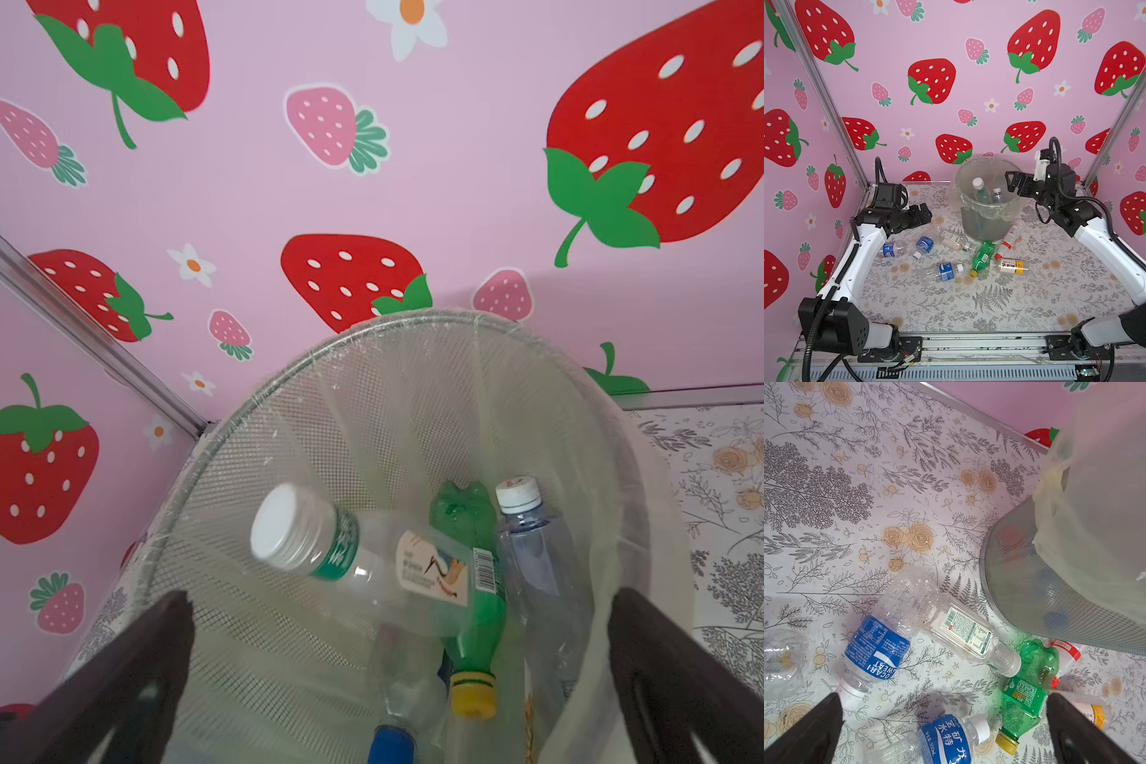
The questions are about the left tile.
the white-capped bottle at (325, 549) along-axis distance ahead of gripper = 5 inches.
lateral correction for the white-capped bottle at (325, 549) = Left.
